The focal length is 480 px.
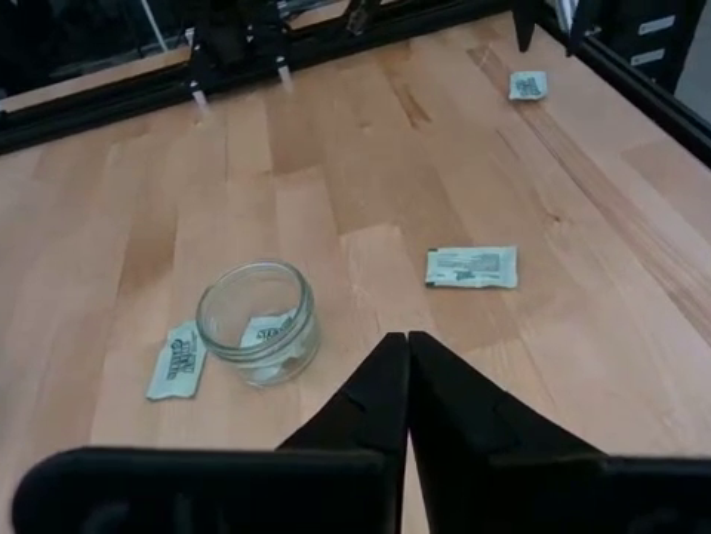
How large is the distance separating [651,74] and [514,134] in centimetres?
41.5

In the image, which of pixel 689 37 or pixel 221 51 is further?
pixel 689 37

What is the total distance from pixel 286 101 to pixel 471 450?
53.9cm

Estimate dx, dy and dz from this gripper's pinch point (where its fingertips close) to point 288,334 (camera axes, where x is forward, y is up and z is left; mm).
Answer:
(168, -19, 48)

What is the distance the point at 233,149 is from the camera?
19.75 inches

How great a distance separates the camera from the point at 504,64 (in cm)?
51.6

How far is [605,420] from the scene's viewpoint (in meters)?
0.25

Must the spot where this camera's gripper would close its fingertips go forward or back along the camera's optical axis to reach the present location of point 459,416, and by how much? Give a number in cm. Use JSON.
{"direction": "back", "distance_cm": 4.2}

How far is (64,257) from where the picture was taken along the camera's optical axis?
43.3 cm

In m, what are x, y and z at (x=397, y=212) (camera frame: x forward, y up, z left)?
(0.391, 0.044, -0.034)

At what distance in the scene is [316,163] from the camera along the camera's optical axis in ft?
1.50

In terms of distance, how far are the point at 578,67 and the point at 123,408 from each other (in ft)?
1.67

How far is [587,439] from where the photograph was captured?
249 mm

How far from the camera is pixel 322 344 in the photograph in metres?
0.32

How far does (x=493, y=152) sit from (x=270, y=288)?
0.23 metres

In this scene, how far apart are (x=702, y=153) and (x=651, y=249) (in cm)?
12.0

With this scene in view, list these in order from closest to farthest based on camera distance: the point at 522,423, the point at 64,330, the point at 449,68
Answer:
the point at 522,423 → the point at 64,330 → the point at 449,68

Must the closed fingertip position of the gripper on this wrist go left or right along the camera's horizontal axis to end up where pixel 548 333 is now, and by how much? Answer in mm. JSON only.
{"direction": "right", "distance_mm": 110}

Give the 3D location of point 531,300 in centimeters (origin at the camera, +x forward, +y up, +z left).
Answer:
(31.2, -2.2, -11.4)

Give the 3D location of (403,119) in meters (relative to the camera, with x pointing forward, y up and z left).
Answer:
(0.479, 0.146, -0.048)

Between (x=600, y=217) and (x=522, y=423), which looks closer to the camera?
(x=522, y=423)

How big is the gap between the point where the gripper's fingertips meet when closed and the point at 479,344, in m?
0.20

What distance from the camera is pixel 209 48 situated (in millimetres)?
567

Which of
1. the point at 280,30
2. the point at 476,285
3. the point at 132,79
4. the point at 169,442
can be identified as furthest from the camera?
the point at 132,79

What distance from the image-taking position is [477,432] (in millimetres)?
63

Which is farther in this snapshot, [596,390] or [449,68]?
[449,68]

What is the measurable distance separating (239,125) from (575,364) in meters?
0.42
